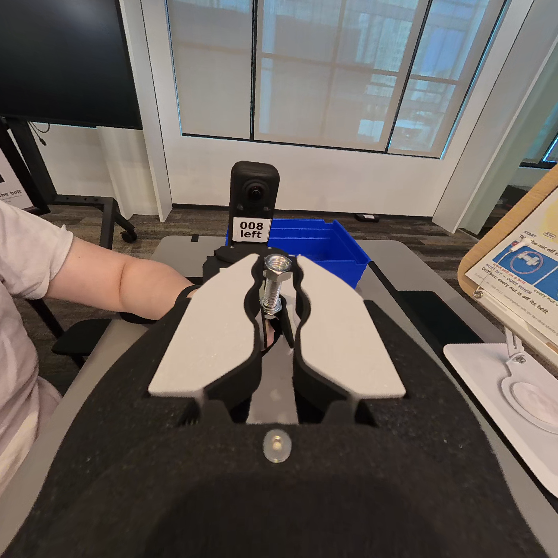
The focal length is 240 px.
**Question:** Let me know the depth of the spot at <4, 409>. (Unit: m) Tell me briefly.
**Answer:** The depth is 0.291 m.

**Question:** Is it the spot at <311, 70> or the hex nut located at <277, 267> that's farther from the camera? Tell me briefly.
**Answer:** The spot at <311, 70>.

**Question:** If I'm looking through this camera, how far away is the spot at <404, 269>? (Unit: m) Tell me briefly.
**Answer:** 0.670 m, roughly.

**Question:** What's the camera depth reading for the spot at <254, 79>? (Unit: m) Tell me briefly.
**Answer:** Depth: 2.293 m.

